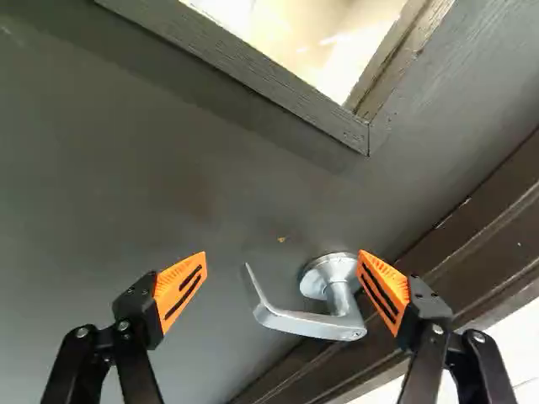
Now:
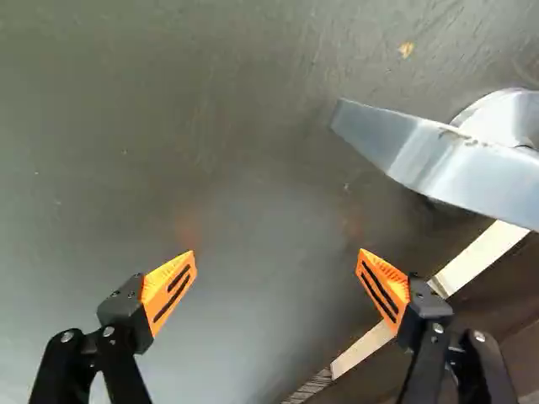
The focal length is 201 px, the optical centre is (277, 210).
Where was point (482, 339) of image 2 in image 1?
on the gripper
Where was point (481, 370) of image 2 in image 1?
on the gripper
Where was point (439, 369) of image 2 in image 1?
on the gripper
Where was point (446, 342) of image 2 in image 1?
on the gripper
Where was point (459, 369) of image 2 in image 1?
on the gripper
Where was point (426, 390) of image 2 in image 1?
on the gripper
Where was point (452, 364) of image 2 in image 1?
on the gripper
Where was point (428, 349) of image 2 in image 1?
on the gripper
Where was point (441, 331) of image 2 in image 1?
on the gripper
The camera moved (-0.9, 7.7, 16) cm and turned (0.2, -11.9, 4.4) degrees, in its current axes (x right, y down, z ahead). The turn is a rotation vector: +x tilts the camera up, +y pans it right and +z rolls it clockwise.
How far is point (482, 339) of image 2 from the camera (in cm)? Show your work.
In image 1: it moves with the camera, so can't triangulate
Estimated depth ≈ 9.5 cm
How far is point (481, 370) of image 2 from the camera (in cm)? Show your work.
In image 1: it moves with the camera, so can't triangulate
Estimated depth ≈ 8.3 cm
